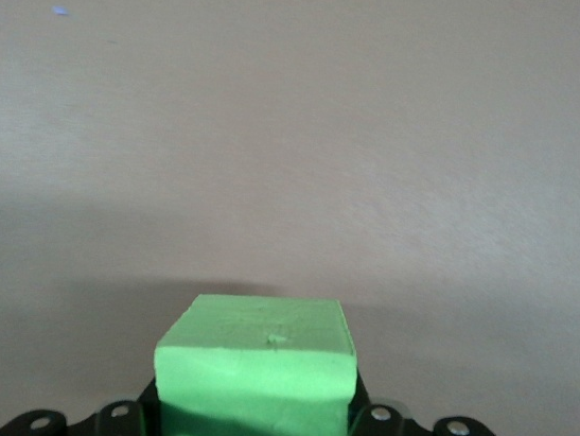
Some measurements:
camera-to-point at 337,3 distance - 23.0cm
the point at 25,367 camera depth - 21.6cm
lens-to-point at 564,242 distance - 24.1cm
spatial distance the point at 564,242 to the point at 231,228 - 19.5cm
the point at 566,257 z-depth - 24.1cm
viewer distance to the point at 231,228 - 22.5cm
range to the point at 190,193 - 22.3cm
